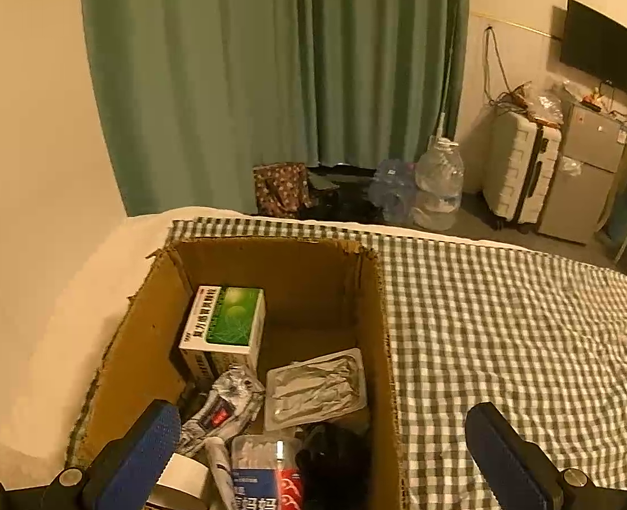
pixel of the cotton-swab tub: <267, 483>
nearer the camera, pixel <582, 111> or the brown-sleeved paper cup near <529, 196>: Not found.
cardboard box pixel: <380, 347>
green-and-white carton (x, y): <222, 325>
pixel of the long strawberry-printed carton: Not in the image.
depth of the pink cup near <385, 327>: Not in the image.
